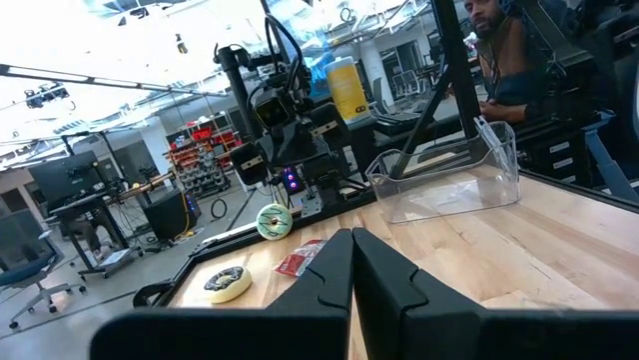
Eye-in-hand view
Between the spot at <134, 250> and the spot at <407, 167>, how far is it? (Unit: m) Return JSON.
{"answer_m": 4.77}
Work out how far the spot at <134, 250> is from the camera's viewpoint. (Unit: m) Return JSON.
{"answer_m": 4.47}
Let me know the depth of the spot at <133, 45>. (Unit: m) Return JSON.
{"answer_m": 4.39}
camera to the spot at <156, 87> distance pls
(Unit: m) Return JSON.
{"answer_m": 5.02}
How far away does the spot at <584, 207> sit from the point where this was shot? (Unit: m) Return JSON.
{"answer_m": 0.44}
What depth would a depth sensor at the camera report for the spot at <81, 121>? (Unit: m) Return JSON.
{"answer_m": 4.84}
